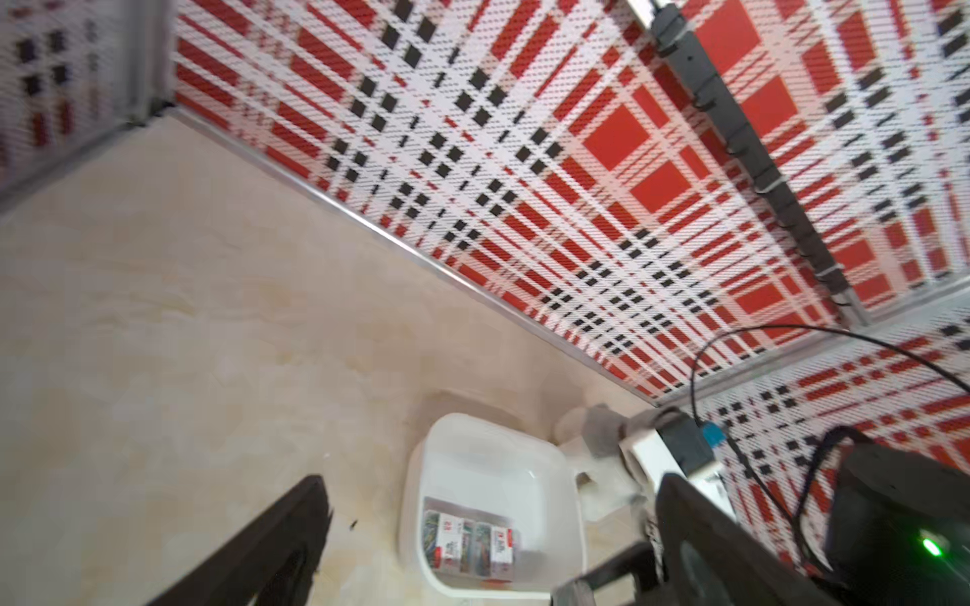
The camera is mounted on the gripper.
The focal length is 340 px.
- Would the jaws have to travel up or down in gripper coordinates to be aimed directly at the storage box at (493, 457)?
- down
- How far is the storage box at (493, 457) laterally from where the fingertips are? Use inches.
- right by 0.2 inches
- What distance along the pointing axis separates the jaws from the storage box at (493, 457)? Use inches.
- around 10.7 inches
